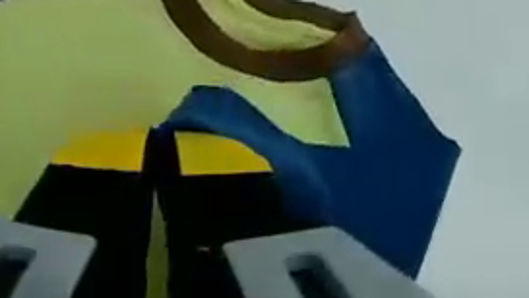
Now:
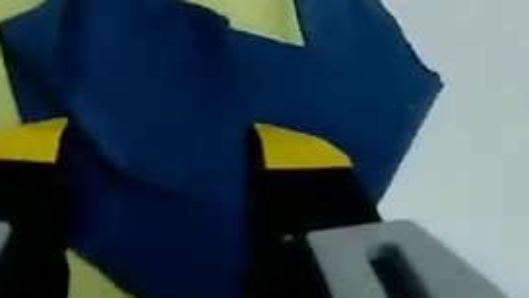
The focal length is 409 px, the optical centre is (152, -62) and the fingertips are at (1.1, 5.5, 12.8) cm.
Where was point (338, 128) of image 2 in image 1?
[386, 217]
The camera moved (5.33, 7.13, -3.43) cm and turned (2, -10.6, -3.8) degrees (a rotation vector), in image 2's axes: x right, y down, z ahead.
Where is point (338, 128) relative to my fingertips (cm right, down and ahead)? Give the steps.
Same point in image 1: (386, 217)
Lens distortion: too large to triangulate
Estimated depth ≈ 15.7 cm
Right of the camera ≈ 8.4 cm
Down from the camera ≈ 8.6 cm
From the fingertips = (right, down, depth) - fingertips = (8.4, 8.6, 15.7) - (1.1, 5.5, 12.8) = (7.3, 3.1, 2.9) cm
Between the fingers? no
